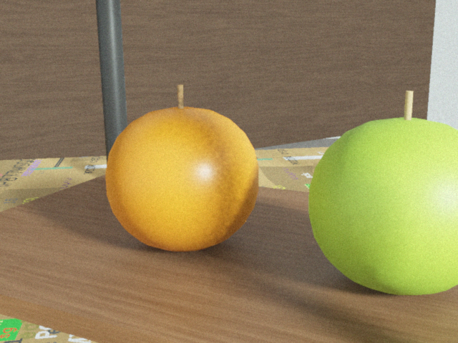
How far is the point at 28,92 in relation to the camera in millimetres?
3467

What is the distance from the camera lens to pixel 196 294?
20.6cm

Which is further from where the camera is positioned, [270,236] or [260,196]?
[260,196]

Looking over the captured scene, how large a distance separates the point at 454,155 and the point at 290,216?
0.410 feet

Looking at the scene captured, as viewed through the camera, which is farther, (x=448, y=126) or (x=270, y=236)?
(x=270, y=236)

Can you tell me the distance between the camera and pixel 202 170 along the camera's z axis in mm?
215

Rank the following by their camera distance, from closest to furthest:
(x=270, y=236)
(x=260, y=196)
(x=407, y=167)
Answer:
(x=407, y=167), (x=270, y=236), (x=260, y=196)

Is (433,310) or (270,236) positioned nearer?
(433,310)

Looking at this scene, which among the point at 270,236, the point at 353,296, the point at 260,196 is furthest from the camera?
the point at 260,196

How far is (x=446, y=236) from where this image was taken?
17.2cm

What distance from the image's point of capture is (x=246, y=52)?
4.26 metres

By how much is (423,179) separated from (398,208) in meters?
0.01

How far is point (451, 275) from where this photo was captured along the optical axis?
0.590 feet

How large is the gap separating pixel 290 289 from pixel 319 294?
1.1cm

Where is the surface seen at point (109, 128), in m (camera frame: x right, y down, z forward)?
(-0.083, -0.030, 0.382)

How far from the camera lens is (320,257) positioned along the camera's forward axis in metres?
0.24

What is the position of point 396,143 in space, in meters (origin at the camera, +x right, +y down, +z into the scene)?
(0.055, -0.009, 0.181)

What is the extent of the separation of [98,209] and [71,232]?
0.04 m

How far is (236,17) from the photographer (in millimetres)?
4154

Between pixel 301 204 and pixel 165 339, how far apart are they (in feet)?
0.51

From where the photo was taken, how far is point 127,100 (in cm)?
382.5

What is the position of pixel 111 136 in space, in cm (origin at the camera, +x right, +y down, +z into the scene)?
(-8.2, -2.5, 38.3)

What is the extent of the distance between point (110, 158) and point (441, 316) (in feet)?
0.46
